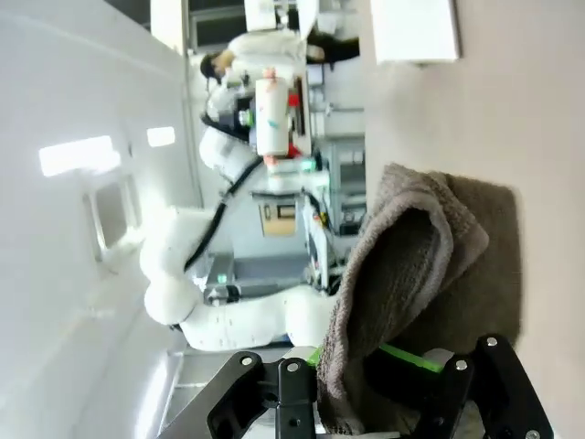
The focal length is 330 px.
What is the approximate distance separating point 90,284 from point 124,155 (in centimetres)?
143.7

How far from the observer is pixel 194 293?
74.0cm

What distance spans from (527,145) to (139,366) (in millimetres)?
3425

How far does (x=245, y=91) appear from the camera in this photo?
62.9 centimetres

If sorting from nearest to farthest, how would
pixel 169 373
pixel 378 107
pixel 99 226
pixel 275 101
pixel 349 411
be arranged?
pixel 349 411 → pixel 275 101 → pixel 378 107 → pixel 99 226 → pixel 169 373

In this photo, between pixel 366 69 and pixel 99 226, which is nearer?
pixel 366 69

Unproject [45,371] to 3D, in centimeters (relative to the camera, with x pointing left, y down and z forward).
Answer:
(151.0, 88.6, 154.6)

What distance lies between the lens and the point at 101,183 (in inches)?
103.04

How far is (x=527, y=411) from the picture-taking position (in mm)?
64

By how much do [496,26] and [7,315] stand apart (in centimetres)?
218.5

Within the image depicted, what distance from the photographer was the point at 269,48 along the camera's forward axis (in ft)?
6.569

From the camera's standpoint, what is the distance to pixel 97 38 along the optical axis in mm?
2393

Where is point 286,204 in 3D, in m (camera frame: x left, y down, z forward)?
(0.012, -0.230, 3.065)

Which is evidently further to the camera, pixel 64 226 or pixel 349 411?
pixel 64 226

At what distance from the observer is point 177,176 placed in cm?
480.5

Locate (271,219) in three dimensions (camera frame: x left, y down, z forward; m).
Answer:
(0.161, -0.098, 3.176)

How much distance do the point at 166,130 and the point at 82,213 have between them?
2.517 m

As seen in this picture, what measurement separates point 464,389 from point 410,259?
0.162 feet

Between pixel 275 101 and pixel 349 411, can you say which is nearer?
pixel 349 411

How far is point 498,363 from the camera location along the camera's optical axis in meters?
0.086

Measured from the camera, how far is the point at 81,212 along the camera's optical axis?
89.77 inches

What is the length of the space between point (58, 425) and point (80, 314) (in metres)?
0.871

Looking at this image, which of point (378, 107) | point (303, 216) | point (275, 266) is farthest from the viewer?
point (275, 266)
